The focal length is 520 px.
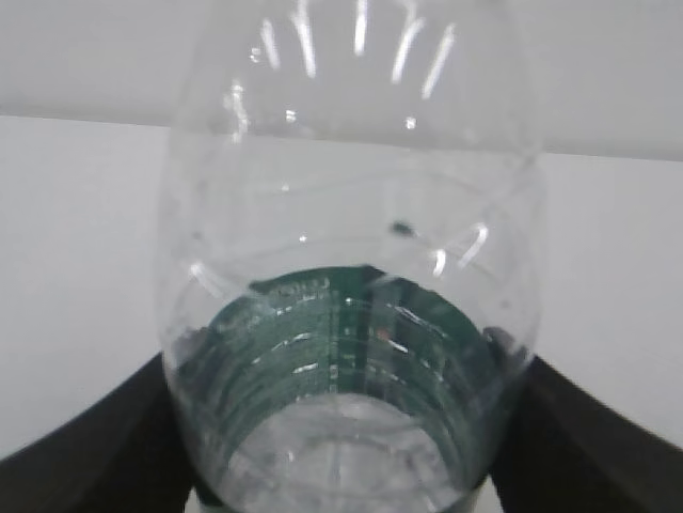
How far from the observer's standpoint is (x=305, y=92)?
355 millimetres

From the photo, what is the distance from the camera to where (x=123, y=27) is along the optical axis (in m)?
0.343

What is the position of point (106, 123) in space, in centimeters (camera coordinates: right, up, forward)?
(-16.1, 7.7, 35.8)

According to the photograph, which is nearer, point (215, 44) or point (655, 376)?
point (655, 376)

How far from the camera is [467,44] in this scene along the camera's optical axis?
33.9cm

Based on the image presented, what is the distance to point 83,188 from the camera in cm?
28.8

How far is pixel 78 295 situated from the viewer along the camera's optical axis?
221 millimetres

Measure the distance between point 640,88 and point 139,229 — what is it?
0.330 meters

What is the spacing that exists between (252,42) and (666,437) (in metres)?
0.305

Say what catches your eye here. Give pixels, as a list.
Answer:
- bottle (352, 246)

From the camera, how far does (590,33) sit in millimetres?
333

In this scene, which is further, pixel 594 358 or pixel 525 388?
pixel 594 358

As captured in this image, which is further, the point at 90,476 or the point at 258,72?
the point at 258,72

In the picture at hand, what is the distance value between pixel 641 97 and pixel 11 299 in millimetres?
388

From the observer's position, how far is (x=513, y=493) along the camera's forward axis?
0.319 feet

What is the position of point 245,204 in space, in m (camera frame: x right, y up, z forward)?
(-0.054, 0.018, 0.291)

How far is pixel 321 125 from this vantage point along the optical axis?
1.194 feet

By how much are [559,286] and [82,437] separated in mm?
219
